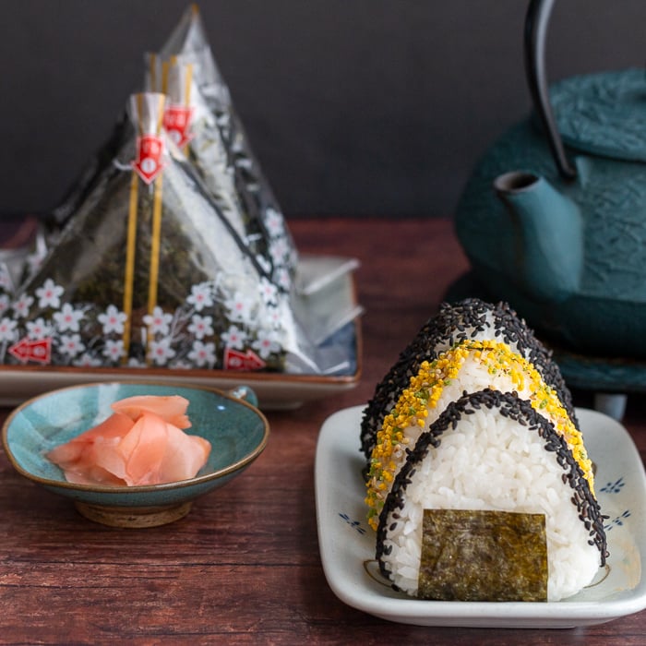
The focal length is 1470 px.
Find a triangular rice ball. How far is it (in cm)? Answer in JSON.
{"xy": [491, 481], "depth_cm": 52.5}
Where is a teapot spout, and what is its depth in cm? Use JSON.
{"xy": [543, 235], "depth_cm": 67.2}
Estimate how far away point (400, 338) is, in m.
0.82
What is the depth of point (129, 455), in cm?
57.9
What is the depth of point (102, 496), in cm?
56.1
